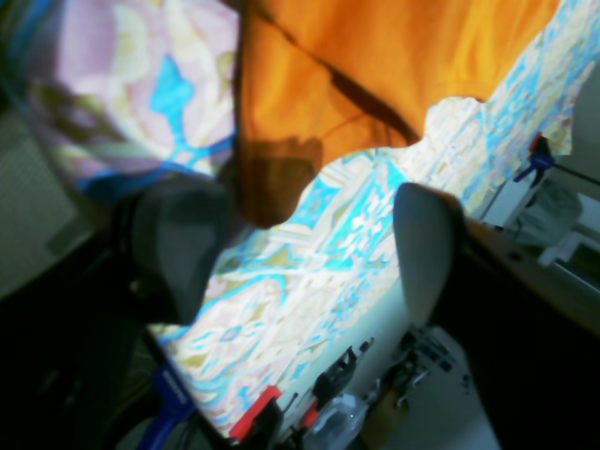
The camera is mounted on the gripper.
[request] Identify whichever of the spot at pixel (584, 74) and the spot at pixel (135, 185) lies farther from the camera.
[reply] The spot at pixel (584, 74)
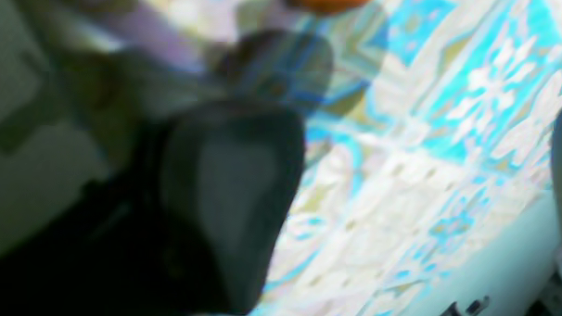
[request] Identify whichever of the spot at pixel (413, 57) and the spot at pixel (363, 189) lies farther from the camera.
[reply] The spot at pixel (363, 189)
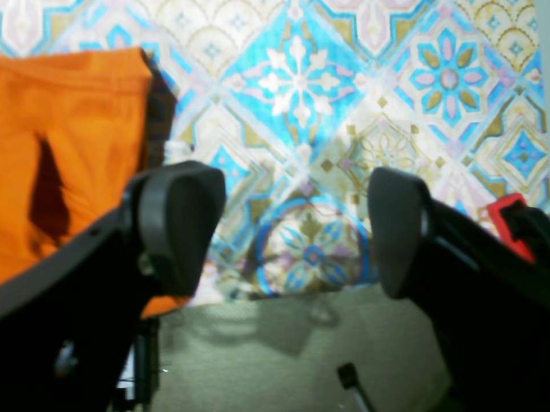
[request] Identify whichever of the spot at pixel (286, 126) and the spot at pixel (58, 222) lies farther from the camera.
[reply] The spot at pixel (286, 126)
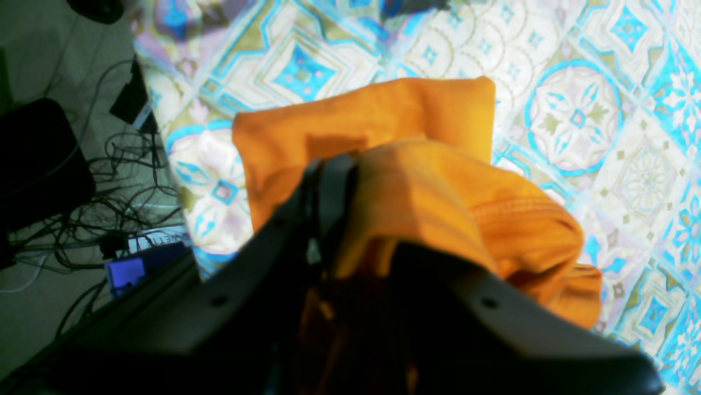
[request] Identify whichever of the spot at pixel (619, 128) and the spot at pixel (74, 264) lies farther from the camera.
[reply] The spot at pixel (74, 264)
